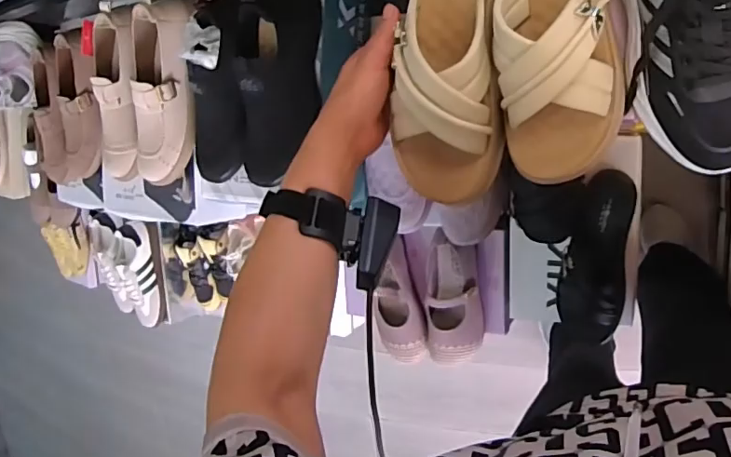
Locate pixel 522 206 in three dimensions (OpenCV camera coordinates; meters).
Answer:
(0.189, -0.026, 0.674)

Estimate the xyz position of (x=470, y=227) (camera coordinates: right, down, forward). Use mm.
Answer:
(131, -2, 707)

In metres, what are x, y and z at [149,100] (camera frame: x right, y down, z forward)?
(-0.292, -0.145, 0.701)

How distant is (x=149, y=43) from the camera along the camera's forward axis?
718 mm

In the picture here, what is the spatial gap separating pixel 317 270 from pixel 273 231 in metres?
0.042

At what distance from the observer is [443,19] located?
0.458 m

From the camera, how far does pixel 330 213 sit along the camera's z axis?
0.435 meters

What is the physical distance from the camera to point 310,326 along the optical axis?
40.2cm

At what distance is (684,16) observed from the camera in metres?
0.327

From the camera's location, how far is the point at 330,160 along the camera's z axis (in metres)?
0.438

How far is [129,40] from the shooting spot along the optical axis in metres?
0.706

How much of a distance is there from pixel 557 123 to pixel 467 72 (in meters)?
0.086

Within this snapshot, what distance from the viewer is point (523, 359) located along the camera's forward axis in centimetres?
123.6

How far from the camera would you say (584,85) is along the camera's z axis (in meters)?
0.398
